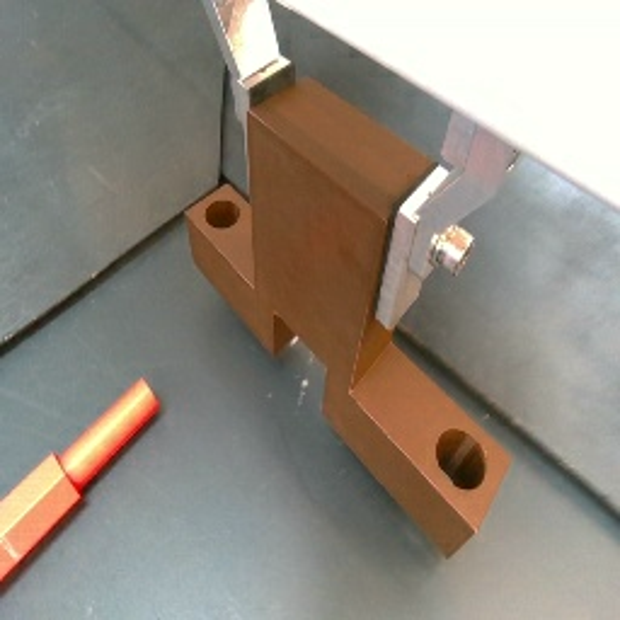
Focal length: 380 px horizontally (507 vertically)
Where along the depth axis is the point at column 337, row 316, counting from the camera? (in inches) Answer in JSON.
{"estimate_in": 5.9}
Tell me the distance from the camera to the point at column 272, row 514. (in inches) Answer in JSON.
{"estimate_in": 7.1}
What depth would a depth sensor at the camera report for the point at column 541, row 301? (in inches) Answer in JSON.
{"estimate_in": 7.6}
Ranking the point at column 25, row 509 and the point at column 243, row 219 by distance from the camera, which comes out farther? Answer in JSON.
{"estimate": "point at column 243, row 219"}
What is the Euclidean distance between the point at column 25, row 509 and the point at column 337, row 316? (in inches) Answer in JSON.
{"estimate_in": 5.7}
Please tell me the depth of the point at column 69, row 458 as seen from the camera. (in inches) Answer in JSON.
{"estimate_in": 6.8}
